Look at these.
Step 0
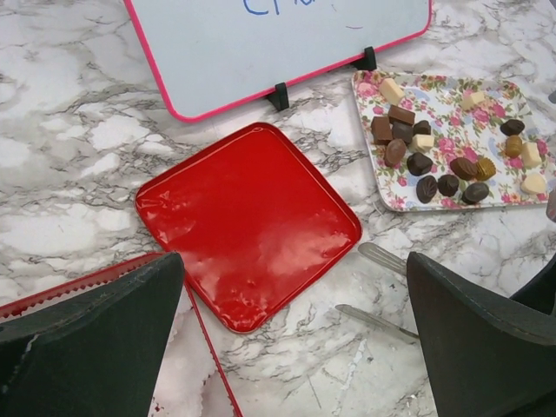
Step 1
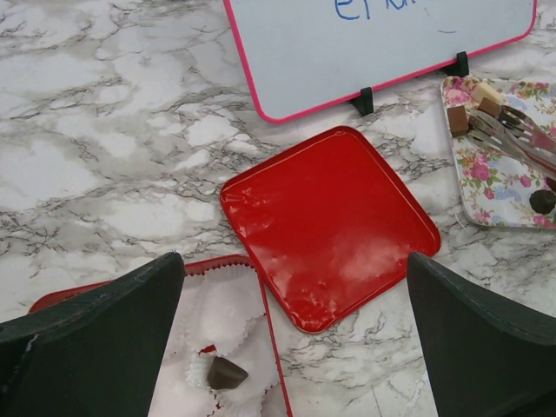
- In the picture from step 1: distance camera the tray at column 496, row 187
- 42.5cm
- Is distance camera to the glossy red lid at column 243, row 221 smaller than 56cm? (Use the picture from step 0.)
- yes
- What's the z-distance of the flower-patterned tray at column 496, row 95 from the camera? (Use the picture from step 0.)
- 56.7cm
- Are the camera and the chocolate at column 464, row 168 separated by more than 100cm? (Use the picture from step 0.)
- no
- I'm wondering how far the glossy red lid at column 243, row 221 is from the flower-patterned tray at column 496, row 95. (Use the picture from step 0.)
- 45.7cm
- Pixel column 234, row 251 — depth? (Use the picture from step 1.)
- 38.8cm
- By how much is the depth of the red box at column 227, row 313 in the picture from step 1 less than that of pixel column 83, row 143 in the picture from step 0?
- 6.8cm
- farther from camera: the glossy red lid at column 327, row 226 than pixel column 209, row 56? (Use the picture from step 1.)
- no
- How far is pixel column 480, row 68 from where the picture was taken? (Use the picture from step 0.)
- 59.2cm
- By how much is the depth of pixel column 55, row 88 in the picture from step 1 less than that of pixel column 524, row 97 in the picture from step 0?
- 9.1cm
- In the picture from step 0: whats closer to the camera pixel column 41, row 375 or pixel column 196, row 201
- pixel column 41, row 375
